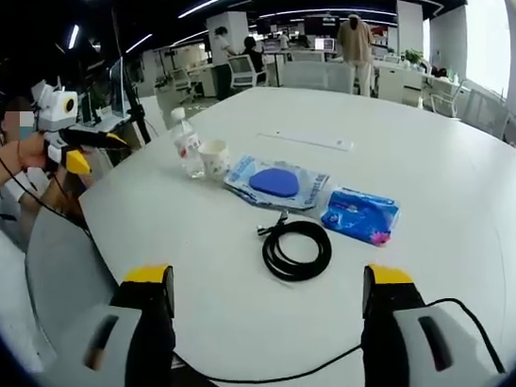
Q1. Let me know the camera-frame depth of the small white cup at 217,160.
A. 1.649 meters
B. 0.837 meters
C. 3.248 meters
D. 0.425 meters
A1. D.

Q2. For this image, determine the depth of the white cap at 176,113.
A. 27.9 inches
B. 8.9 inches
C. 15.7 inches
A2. C.

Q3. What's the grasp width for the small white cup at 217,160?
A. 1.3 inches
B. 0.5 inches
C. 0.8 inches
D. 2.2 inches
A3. D.

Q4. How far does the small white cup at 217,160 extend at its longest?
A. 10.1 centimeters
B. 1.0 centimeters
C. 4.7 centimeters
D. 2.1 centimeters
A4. A.

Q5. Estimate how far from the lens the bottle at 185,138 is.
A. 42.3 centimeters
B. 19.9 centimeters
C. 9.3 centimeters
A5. A.

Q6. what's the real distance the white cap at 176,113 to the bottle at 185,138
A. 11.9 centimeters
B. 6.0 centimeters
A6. B.

